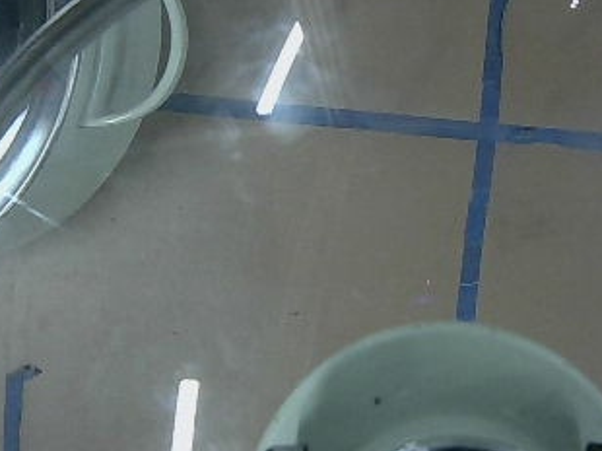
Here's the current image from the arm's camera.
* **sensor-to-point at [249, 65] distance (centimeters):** 47.7
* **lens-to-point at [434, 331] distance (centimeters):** 16.2
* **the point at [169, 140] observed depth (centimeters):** 48.9
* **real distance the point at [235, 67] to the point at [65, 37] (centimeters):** 28.6
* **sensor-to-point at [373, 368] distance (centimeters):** 16.1
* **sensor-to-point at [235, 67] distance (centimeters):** 47.8
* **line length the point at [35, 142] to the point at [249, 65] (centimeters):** 15.6
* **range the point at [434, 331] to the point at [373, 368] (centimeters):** 1.3
